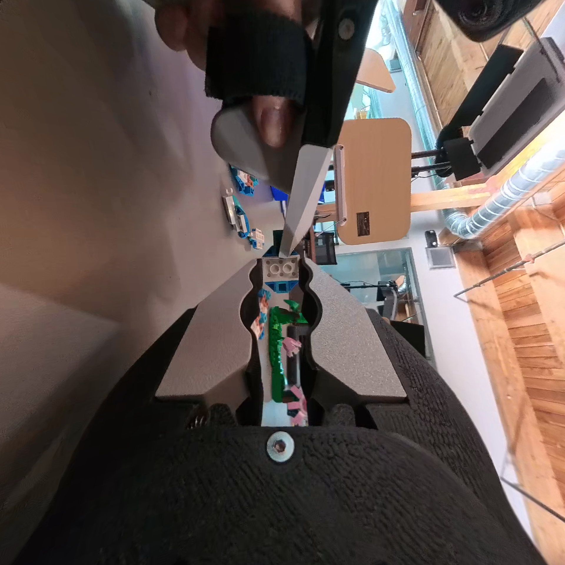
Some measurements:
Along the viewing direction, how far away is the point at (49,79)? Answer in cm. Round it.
7 centimeters
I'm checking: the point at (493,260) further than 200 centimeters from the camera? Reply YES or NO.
YES
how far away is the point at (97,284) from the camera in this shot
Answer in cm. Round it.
9 centimeters
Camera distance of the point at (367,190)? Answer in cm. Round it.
69 centimeters
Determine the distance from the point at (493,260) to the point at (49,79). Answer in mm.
4856 millimeters
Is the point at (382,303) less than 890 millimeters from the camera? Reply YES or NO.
NO
